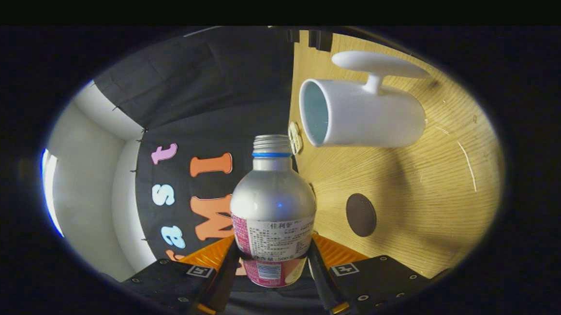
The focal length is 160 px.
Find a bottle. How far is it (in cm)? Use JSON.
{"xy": [273, 198], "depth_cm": 9.4}
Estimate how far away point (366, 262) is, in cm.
6.7
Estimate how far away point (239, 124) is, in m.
0.90
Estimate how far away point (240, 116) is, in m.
0.89
